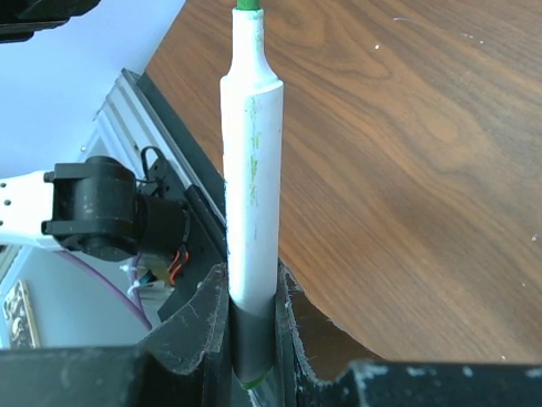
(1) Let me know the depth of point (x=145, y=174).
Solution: Depth: 54.0 centimetres.
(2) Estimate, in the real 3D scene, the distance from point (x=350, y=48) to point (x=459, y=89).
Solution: Roughly 11.3 centimetres in a straight line.
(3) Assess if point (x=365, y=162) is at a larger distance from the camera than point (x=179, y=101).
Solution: no
